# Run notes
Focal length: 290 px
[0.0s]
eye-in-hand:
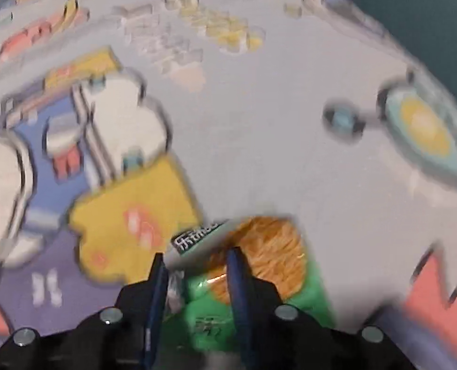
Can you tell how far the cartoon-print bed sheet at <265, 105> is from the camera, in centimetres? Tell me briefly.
19.0 cm, roughly.
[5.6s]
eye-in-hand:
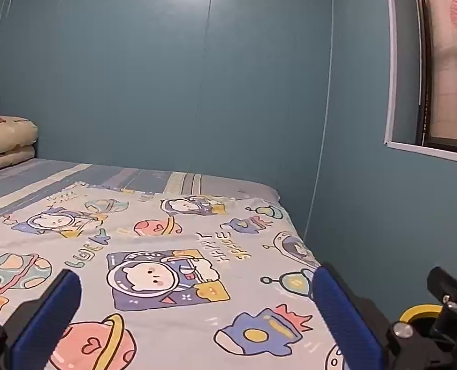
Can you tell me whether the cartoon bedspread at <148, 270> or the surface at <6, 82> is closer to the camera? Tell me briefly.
It looks like the cartoon bedspread at <148, 270> is nearer.
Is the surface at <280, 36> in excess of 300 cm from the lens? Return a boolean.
false
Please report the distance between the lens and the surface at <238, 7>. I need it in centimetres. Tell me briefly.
Approximately 169.8 cm.
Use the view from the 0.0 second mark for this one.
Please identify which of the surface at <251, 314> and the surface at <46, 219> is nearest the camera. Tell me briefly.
Closer: the surface at <251, 314>
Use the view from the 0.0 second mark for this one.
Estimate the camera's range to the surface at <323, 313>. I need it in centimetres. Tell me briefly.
Estimated at 11.4 cm.
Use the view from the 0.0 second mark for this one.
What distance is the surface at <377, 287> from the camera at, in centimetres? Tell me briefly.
Approximately 12.0 cm.
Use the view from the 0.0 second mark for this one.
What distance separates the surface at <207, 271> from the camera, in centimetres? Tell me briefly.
Somewhere near 11.6 cm.
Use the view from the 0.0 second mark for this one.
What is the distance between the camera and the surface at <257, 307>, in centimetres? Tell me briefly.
The depth is 8.2 cm.
